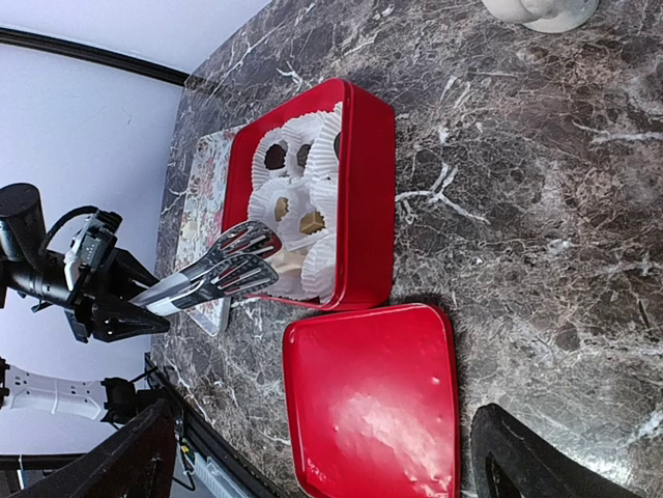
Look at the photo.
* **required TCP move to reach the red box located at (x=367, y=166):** right: 33 millimeters, then up: 31 millimeters, then forward: 199 millimeters
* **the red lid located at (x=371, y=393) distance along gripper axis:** 134 millimeters
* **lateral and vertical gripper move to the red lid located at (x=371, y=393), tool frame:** right: 40 millimeters, then down: 138 millimeters
